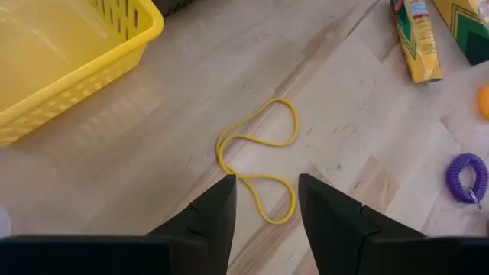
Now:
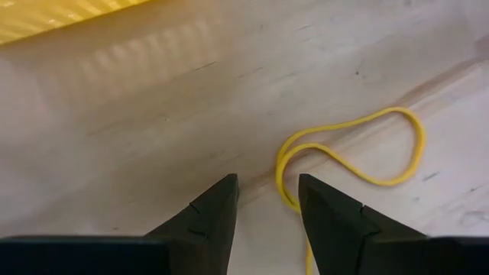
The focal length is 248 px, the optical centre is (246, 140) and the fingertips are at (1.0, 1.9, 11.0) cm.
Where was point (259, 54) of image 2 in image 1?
[184, 93]
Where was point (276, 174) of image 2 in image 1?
[219, 161]
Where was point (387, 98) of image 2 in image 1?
[266, 96]
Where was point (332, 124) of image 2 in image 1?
[241, 121]
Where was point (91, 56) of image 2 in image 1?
[78, 129]
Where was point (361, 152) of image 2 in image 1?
[264, 130]
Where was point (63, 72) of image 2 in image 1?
[62, 145]
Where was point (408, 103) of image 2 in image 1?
[279, 94]
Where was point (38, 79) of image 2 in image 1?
[44, 156]
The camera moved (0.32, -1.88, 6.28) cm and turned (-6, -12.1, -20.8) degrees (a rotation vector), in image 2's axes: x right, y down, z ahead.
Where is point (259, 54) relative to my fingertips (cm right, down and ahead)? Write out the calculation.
Match in image 1: (184, 93)
Lens distortion: small
With the camera's turn undone = (184, 93) rotated by (6, 12.1, 20.8) degrees = (261, 57)
Shift in y = 57 - 54 = 3 px, too small to triangulate
Depth ~ 10.1 cm
Right of the camera = (x - centre x) * depth / focal length = (259 - 246) * 10.1 / 248 = 0.5 cm
Down from the camera = (y - centre y) * depth / focal length = (54 - 140) * 10.1 / 248 = -3.5 cm
From the fingertips = (right, down, depth) - fingertips = (0.5, -3.5, 10.1) - (1.0, 1.9, 11.0) = (-0.5, -5.4, -0.9) cm
Is that point where the fingertips would close? no
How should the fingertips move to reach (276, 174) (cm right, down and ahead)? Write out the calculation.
Match in image 1: (219, 161)
Lens distortion: small
With the camera's turn undone = (219, 161) rotated by (6, 12.1, 20.8) degrees = (269, 134)
Shift in y = 134 - 174 = -40 px
Pixels from centre = 134 - 140 = -6 px
Depth = (focal length * move down - pixels from centre * move ahead) / shift = (248 * (-1.88) - (-6) * 6.28) / (-40) = (-466.24 - (-37.68)) / (-40) = -428.56 / (-40) = 10.7 cm
Right of the camera = (x - centre x) * depth / focal length = (276 - 246) * 10.7 / 248 = 1.3 cm
Down from the camera = (y - centre y) * depth / focal length = (174 - 140) * 10.7 / 248 = 1.5 cm
From the fingertips = (right, down, depth) - fingertips = (1.3, 1.5, 10.7) - (1.0, 1.9, 11.0) = (0.3, -0.4, -0.3) cm
Is that point where the fingertips would close? yes
